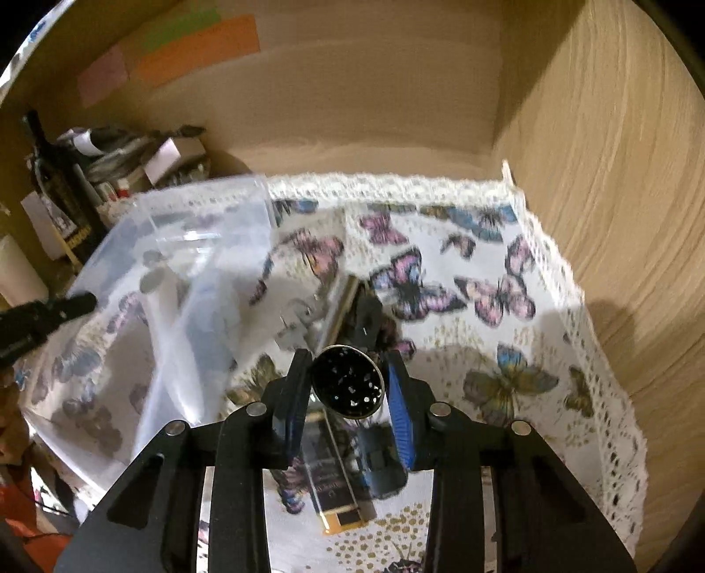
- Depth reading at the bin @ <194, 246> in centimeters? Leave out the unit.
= 27.9
